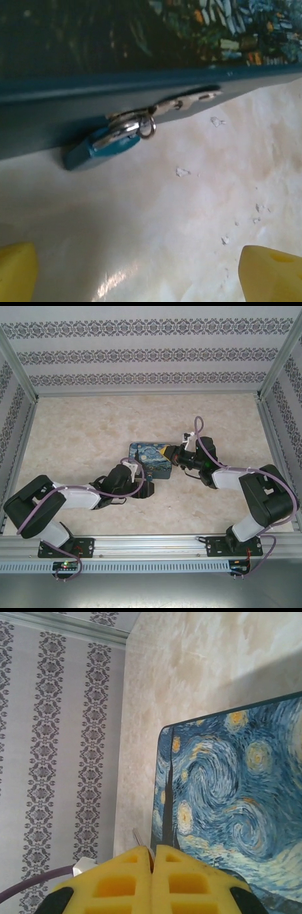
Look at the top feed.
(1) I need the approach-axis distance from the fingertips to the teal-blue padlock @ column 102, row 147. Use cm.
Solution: Roughly 1.4 cm ahead of the tips.
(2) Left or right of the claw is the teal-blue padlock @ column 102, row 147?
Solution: Going by the photo, left.
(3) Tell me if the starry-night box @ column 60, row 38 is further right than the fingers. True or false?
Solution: False.
